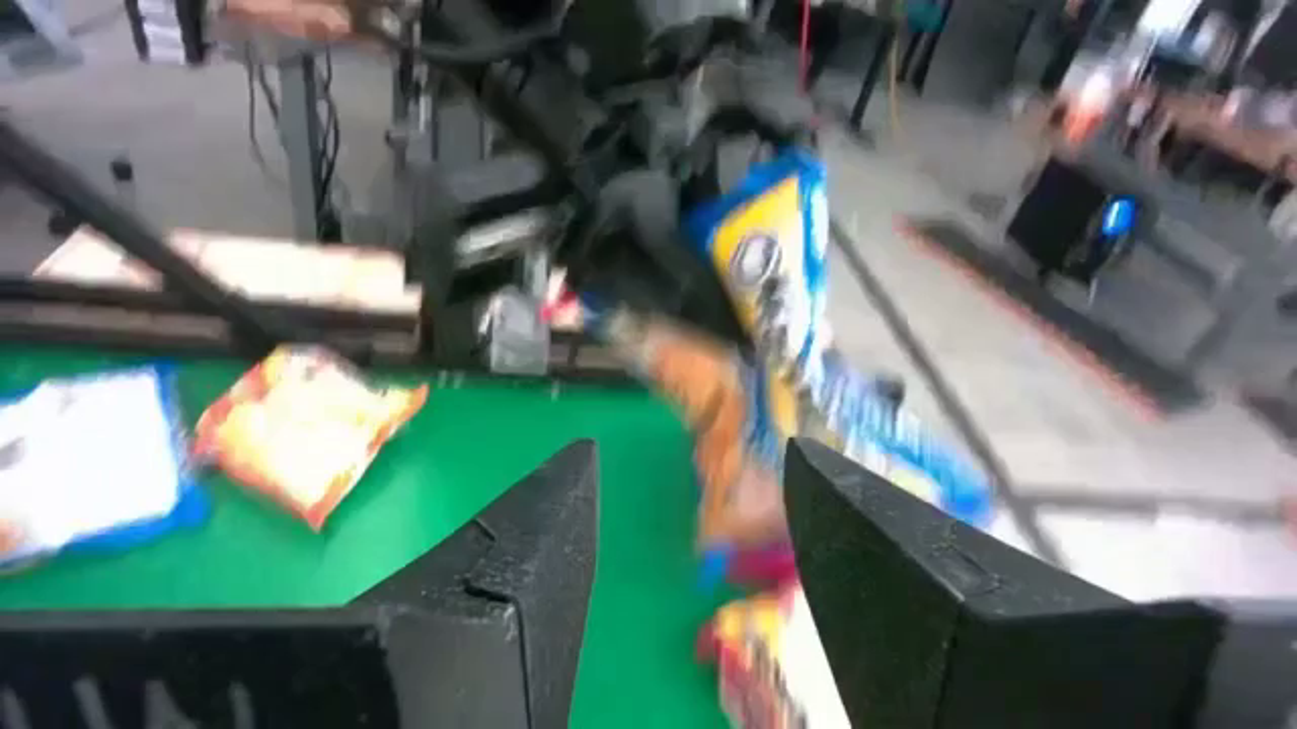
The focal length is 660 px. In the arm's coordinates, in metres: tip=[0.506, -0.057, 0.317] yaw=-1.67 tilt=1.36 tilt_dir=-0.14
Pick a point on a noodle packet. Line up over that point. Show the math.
Noodle packet: at (294, 432)
Spot straight below the gripper: below the picture
Offset right in the picture ≈ -0.199 m
Offset up in the picture ≈ 0.258 m
Picture right, in the arm's axes = (cos(yaw), sin(yaw)) = (cos(-1.67), sin(-1.67)) = (-0.099, -0.995)
Picture up, in the arm's axes = (-sin(yaw), cos(yaw)) = (0.995, -0.099)
Move = offset right × picture right + offset up × picture up = -0.199 × (-0.099, -0.995) + 0.258 × (0.995, -0.099) = (0.276, 0.172) m
New position = tip + move = (0.506, -0.057) + (0.276, 0.172) = (0.782, 0.115) m
Distance to move = √(0.276² + 0.172²) = 0.325 m
Lined up already (within 0.02 m)? 0.325 ≥ 0.02, so no
